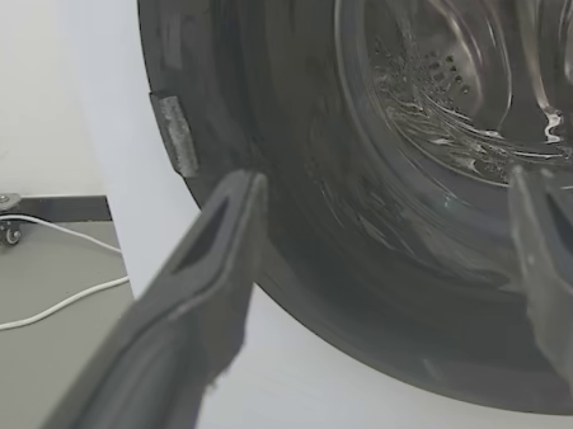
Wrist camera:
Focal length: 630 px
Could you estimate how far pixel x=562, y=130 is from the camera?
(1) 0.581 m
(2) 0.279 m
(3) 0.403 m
3
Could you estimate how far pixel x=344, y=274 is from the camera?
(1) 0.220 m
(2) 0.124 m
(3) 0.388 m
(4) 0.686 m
3
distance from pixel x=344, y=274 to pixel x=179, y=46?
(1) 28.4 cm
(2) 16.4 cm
2
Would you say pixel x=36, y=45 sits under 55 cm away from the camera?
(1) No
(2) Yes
1
